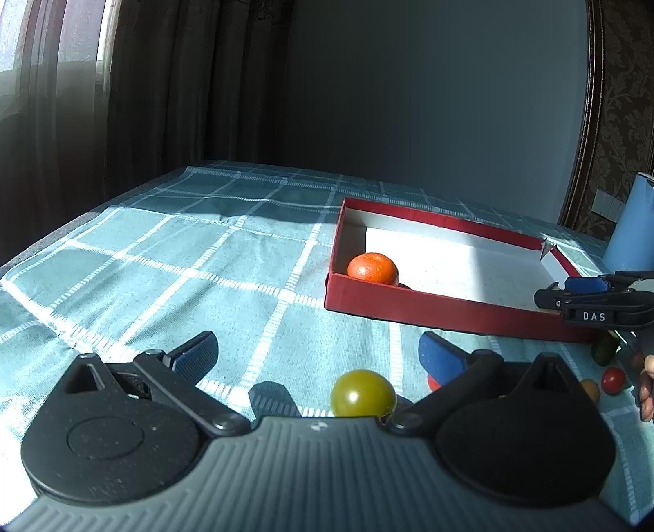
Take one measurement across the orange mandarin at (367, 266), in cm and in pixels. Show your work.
True size ≈ 4.1 cm
Endpoints: (348, 264), (397, 271)
Apparent size = sqrt((397 - 348)^2 + (271 - 264)^2) = 49 px
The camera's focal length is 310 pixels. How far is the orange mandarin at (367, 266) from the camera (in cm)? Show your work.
Depth = focal length * true size / apparent size = 310 * 4.1 / 49 = 25.9 cm
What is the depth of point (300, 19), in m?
1.034
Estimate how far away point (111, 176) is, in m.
0.630
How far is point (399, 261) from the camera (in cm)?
31.9
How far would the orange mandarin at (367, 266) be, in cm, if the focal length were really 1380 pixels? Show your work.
Depth = focal length * true size / apparent size = 1380 * 4.1 / 49 = 115.5 cm
